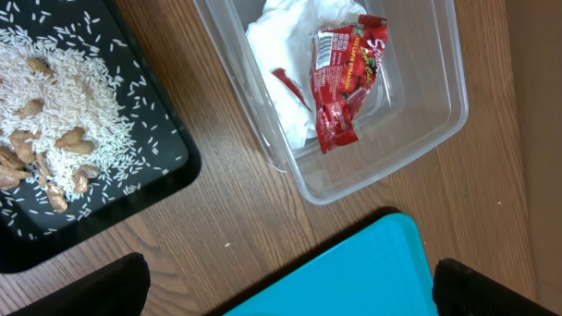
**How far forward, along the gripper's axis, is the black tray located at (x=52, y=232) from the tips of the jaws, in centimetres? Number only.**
14.7

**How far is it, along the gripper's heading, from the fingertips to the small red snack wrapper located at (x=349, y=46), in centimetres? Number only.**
21.6

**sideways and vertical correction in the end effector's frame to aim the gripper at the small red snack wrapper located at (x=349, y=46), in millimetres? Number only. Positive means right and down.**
[51, -49]

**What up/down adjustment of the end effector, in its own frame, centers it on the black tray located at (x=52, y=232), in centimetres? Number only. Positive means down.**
10.5

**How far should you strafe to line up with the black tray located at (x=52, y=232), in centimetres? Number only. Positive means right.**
-22.2

